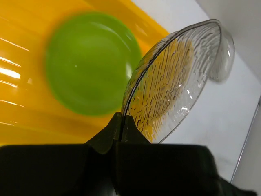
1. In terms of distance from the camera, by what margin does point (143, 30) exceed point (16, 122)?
5.0 cm
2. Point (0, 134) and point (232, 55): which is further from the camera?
Point (232, 55)
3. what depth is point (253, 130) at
72.9 cm
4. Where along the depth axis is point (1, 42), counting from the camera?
20.8 cm
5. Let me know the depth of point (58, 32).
23.7 cm
